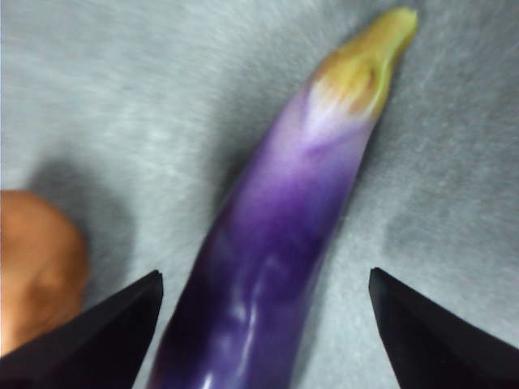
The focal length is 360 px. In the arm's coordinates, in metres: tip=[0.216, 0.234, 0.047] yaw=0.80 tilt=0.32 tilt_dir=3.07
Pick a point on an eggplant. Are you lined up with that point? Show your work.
Eggplant: pixel (231, 336)
Spot straight below the gripper: (268, 281)
Offset right in the image ≈ -0.004 m
Offset up in the image ≈ -0.003 m
Image right, in the arm's axes = (cos(yaw), sin(yaw)) = (cos(0.80), sin(0.80)) = (0.697, 0.717)
Image up, in the arm's axes = (-sin(yaw), cos(yaw)) = (-0.717, 0.697)
Move = offset right × image right + offset up × image up = -0.004 × (0.697, 0.717) + (-0.003) × (-0.717, 0.697) = (-0.001, -0.005) m
New position = tip + move = (0.216, 0.234) + (-0.001, -0.005) = (0.215, 0.229) m
Distance to move = √((-0.001)² + (-0.005)²) = 0.005 m
Lined up (within 0.02 m)? 0.005 < 0.02, so yes
